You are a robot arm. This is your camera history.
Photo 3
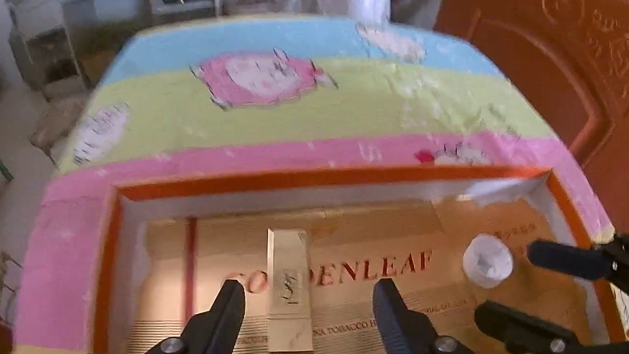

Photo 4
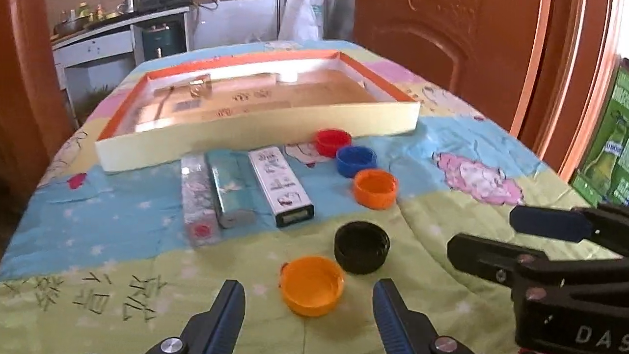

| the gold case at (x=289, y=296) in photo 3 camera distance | 12.3 centimeters. |
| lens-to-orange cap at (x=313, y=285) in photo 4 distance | 14.4 centimeters. |
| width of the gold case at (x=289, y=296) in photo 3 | 1.7 centimeters. |
